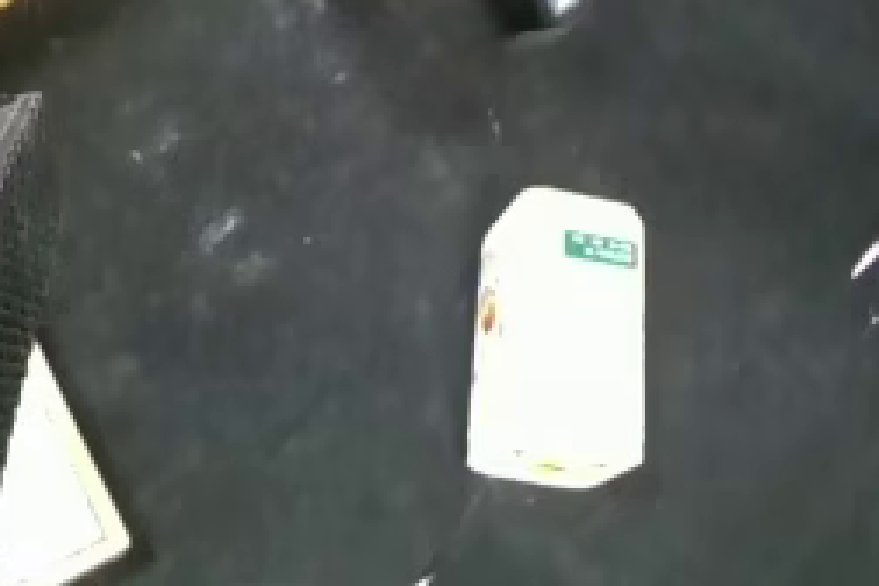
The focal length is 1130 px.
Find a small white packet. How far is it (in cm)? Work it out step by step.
Location: (559, 343)
Edges: (476, 338), (643, 338)
Size in pixels = 643 - 476 = 167 px
Actual size ≈ 5.0 cm
Depth = focal length * actual size / size in pixels = 1130 * 5.0 / 167 = 33.8 cm
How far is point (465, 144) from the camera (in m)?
0.391
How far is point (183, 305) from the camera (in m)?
0.342
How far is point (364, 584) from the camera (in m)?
0.319
